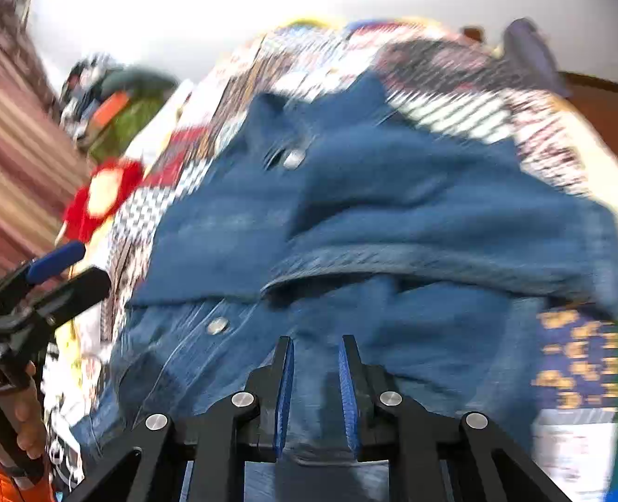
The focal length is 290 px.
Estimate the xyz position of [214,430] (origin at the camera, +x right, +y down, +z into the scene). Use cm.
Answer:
(-2.4, 4.5, 5.9)

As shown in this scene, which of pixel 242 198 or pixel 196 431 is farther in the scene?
pixel 242 198

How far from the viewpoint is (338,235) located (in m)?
0.164

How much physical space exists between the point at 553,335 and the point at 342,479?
155 mm

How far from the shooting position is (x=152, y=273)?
1.074 ft

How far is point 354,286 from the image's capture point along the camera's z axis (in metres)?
0.158

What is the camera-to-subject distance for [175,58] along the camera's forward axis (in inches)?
51.28

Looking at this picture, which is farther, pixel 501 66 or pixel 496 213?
pixel 501 66

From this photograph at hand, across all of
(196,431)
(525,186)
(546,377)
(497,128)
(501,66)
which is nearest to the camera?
(196,431)

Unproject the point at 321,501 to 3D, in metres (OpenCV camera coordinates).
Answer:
(0.005, 0.110, 0.090)

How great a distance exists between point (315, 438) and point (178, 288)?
226 mm

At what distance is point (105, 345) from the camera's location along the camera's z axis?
1.338ft

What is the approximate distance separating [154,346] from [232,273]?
10.4cm

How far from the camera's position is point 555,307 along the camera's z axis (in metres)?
0.136

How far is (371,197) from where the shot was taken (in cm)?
17.0

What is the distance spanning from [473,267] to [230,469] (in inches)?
5.91

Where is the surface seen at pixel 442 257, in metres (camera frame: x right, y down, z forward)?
(0.073, 0.003, 0.144)

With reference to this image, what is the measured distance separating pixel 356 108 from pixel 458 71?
194mm

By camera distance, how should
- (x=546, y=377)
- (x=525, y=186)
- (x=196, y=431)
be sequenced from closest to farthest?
(x=196, y=431) → (x=546, y=377) → (x=525, y=186)

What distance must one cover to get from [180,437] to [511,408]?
15.5 cm

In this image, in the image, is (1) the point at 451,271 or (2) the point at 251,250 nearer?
(1) the point at 451,271

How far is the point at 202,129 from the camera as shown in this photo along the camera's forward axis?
1.894ft

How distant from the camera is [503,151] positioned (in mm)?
210
